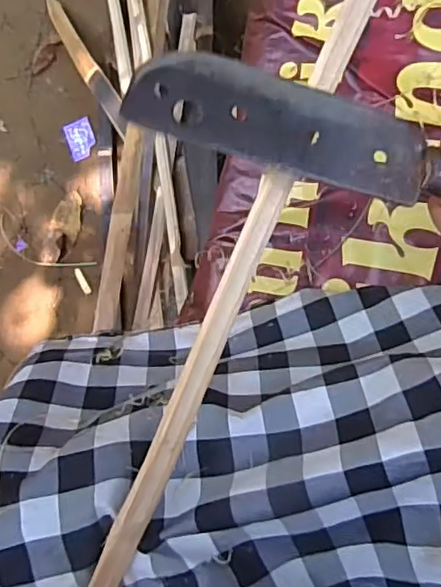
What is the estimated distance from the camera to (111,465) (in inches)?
18.14

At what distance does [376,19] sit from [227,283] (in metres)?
0.403

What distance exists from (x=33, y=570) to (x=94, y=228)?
832 mm

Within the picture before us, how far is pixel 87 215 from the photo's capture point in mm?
1194

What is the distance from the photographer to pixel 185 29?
3.128 feet

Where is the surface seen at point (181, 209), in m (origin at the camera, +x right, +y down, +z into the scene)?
(-0.061, -0.133, 0.911)

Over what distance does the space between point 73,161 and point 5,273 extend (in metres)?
0.279

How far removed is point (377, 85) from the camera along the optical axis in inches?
24.29

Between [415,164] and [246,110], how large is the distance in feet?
0.422

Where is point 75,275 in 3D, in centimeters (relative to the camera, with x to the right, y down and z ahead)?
(-29.8, -3.8, 120.5)

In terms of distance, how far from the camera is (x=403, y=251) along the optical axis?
0.603m

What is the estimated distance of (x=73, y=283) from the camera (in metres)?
1.210

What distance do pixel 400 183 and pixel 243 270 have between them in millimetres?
128

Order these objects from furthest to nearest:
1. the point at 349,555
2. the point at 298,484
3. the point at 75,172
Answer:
the point at 75,172, the point at 349,555, the point at 298,484

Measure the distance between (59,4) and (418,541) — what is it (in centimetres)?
118.6

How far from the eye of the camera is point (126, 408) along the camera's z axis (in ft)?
1.659

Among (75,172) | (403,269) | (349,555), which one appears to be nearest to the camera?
(349,555)

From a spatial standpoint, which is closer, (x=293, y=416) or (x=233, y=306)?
(x=233, y=306)

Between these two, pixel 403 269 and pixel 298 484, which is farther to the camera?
pixel 403 269

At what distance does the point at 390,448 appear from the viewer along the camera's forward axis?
1.367 feet

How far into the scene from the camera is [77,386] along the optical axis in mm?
572

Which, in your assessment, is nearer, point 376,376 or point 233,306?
point 233,306

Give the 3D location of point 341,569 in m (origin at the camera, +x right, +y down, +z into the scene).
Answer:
(0.098, 0.223, 0.473)
